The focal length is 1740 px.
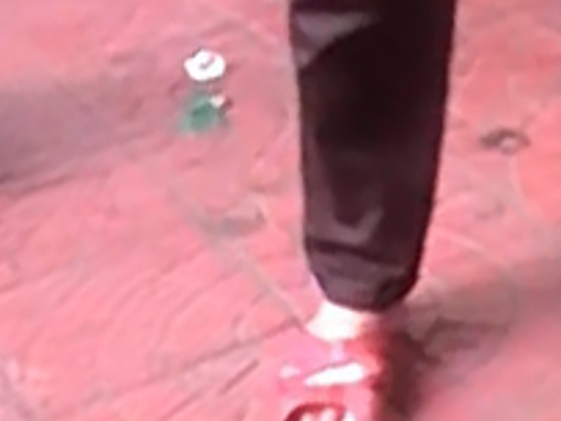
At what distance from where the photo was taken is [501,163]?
5.779 feet

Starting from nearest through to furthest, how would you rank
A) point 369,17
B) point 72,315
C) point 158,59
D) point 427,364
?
point 369,17, point 427,364, point 72,315, point 158,59

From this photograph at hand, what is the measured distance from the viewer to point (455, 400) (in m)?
1.375

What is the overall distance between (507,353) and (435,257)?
17.3 cm

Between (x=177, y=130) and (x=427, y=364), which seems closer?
(x=427, y=364)

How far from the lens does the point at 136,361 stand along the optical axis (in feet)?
5.168

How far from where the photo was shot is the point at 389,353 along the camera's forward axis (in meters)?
1.408

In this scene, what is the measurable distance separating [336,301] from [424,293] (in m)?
0.151

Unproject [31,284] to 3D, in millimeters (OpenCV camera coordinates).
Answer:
(-243, 72, 1704)

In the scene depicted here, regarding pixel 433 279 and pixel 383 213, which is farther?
pixel 433 279

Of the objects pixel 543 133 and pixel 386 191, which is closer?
pixel 386 191

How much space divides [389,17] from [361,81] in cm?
6.6

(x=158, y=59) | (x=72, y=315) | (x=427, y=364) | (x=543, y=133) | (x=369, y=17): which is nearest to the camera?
(x=369, y=17)

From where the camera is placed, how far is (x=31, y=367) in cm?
157.9

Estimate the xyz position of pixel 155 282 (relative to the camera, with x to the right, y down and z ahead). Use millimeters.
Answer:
(-120, 69, 1680)

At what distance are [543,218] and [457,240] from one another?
0.089 metres

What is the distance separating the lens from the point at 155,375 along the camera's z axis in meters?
1.534

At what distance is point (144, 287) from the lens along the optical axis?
167.6 centimetres

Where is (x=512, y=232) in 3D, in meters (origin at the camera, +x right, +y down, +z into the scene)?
(0.219, 0.021, 1.646)

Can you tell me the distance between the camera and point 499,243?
1627 millimetres

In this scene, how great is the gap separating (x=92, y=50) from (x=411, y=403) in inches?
50.27

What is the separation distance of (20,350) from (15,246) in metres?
0.197

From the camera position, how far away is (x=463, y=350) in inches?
57.17
